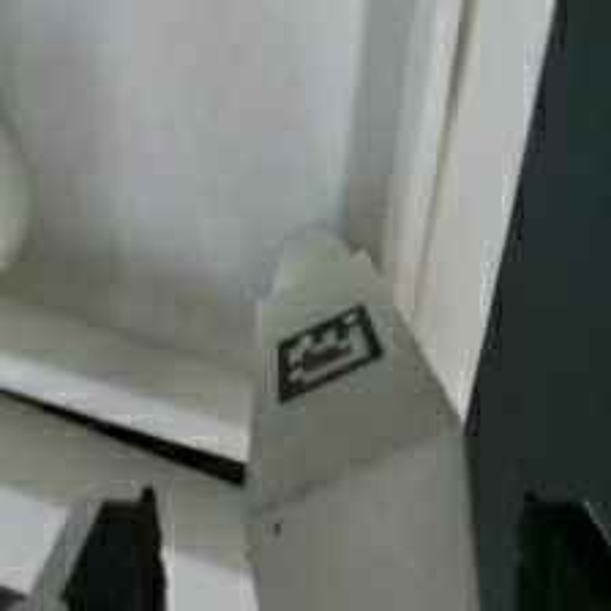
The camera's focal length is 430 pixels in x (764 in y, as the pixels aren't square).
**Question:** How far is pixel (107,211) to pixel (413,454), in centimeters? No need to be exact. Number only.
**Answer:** 12

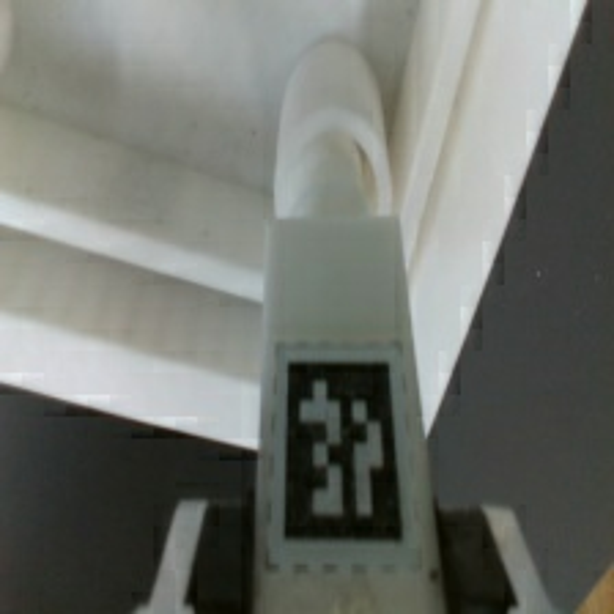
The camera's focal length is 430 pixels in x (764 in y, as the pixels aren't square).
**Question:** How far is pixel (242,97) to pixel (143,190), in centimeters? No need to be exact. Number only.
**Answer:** 4

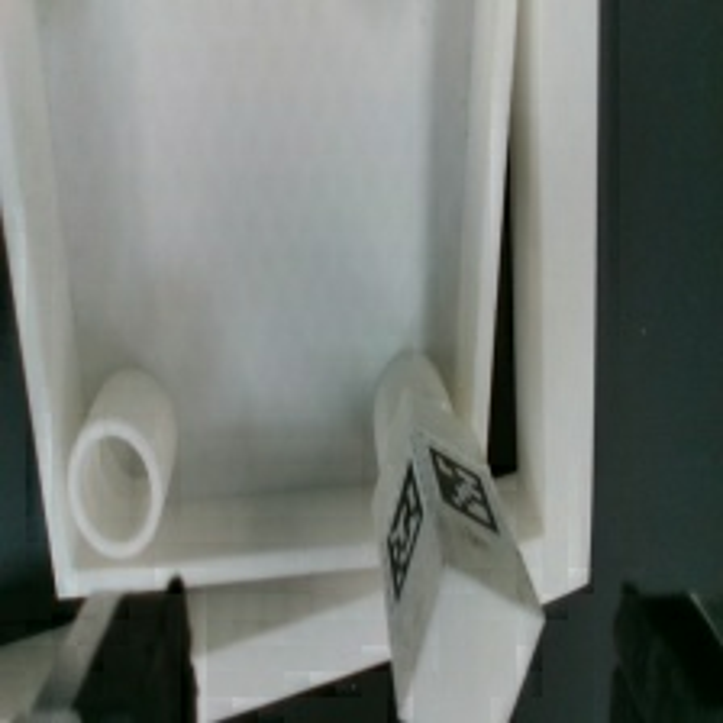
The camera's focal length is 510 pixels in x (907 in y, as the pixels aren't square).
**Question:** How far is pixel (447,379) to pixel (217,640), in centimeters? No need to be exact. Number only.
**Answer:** 11

